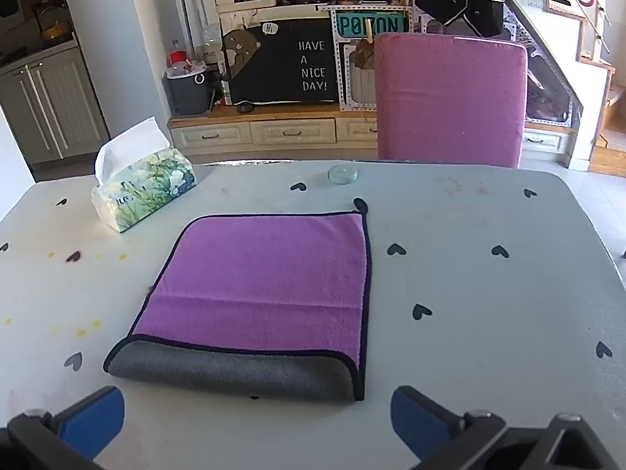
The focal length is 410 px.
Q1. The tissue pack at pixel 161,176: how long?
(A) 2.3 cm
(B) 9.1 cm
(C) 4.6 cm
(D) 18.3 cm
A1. (D)

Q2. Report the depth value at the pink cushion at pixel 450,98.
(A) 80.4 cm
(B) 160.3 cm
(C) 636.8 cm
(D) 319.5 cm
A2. (B)

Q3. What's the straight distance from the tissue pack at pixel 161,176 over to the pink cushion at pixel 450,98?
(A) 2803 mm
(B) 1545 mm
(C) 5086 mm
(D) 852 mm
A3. (B)

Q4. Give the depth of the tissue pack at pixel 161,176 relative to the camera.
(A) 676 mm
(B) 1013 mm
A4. (A)

